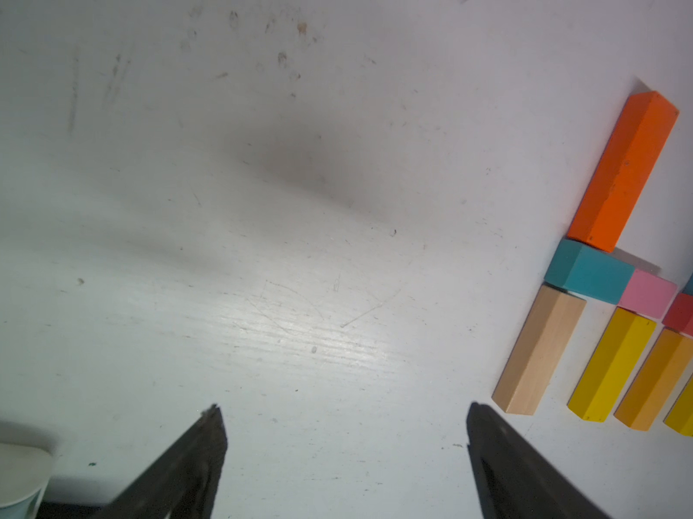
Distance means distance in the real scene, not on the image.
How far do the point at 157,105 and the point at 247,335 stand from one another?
105 mm

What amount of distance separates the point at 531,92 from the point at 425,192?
0.255ft

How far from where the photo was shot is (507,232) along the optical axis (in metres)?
0.177

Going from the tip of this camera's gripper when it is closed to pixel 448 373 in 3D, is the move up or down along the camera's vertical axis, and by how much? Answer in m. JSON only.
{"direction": "down", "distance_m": 0.022}

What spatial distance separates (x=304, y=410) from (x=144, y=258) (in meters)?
0.115

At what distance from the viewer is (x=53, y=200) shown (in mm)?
118

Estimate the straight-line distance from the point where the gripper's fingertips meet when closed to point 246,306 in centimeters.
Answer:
8.0

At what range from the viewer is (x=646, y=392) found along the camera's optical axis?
0.830 feet

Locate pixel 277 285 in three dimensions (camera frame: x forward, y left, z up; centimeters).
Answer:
(15.0, 3.5, -1.2)

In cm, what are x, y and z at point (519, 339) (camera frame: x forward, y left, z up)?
(20.3, -12.2, -5.3)

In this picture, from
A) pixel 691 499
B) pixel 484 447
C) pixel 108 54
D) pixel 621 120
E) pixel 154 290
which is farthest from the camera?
pixel 691 499

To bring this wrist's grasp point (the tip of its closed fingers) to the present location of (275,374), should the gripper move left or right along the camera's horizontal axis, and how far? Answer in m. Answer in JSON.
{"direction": "left", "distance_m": 0.042}

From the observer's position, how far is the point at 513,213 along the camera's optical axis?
6.83 inches

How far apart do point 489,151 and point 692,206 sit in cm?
19.3

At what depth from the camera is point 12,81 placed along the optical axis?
0.348 feet

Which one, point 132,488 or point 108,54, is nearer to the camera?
point 132,488

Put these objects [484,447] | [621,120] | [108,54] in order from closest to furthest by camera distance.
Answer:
[484,447]
[108,54]
[621,120]

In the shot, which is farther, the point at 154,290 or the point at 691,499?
the point at 691,499

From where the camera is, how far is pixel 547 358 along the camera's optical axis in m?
0.200

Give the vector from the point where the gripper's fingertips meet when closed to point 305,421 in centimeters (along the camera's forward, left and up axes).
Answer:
(8.1, 2.7, -4.2)

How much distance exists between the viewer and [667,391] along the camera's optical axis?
10.03 inches

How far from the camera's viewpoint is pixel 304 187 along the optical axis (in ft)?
0.461

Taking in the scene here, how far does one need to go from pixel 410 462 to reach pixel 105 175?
24.0 cm

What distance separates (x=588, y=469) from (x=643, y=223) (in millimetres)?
221

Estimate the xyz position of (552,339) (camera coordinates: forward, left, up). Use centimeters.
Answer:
(19.6, -14.1, -5.1)

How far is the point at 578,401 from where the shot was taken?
0.238m

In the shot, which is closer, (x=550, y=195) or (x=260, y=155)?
(x=260, y=155)
